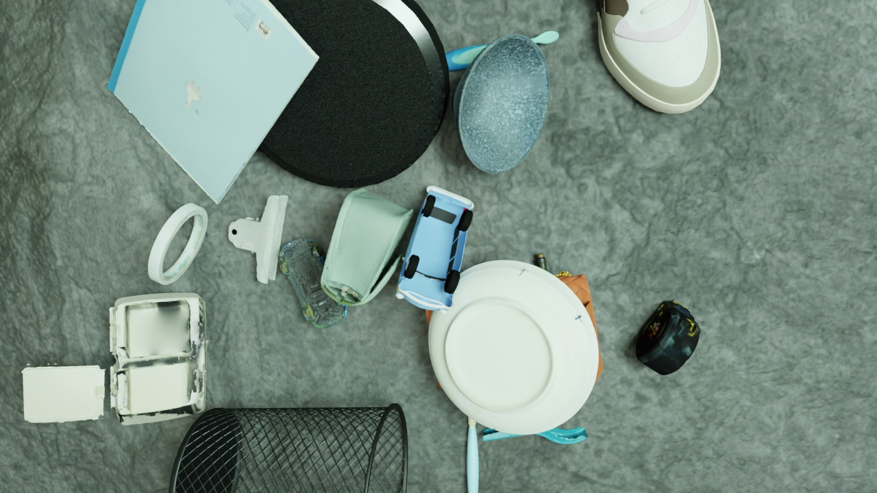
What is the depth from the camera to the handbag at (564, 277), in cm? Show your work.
Opposite edges: (425, 311), (602, 371)
True span across the view ≈ 20.0 cm
Span in pixels = √((602 − 425)² + (371 − 311)²) = 187 px
Focal length ≈ 630 px
Depth = focal length × true span / span in pixels = 630 × 20.0 / 187 = 67.4 cm
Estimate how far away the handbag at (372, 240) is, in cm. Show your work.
Opposite edges: (379, 196), (346, 305)
True span across the view ≈ 11.9 cm
Span in pixels = √((379 − 346)² + (305 − 196)²) = 114 px
Depth = focal length × true span / span in pixels = 630 × 11.9 / 114 = 65.8 cm
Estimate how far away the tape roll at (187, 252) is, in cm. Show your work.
Opposite edges: (197, 205), (156, 282)
True span across the view ≈ 9.5 cm
Span in pixels = √((197 − 156)² + (282 − 205)²) = 87 px
Depth = focal length × true span / span in pixels = 630 × 9.5 / 87 = 68.8 cm
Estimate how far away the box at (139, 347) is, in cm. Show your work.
Opposite edges: (22, 370), (205, 370)
True span across the view ≈ 20.4 cm
Span in pixels = 205 − 22 = 183 px
Depth = focal length × true span / span in pixels = 630 × 20.4 / 183 = 70.2 cm
